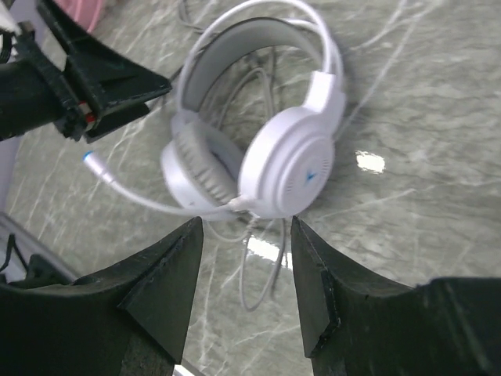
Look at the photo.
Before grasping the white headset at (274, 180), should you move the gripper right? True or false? true
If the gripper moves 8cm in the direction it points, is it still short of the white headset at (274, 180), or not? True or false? false
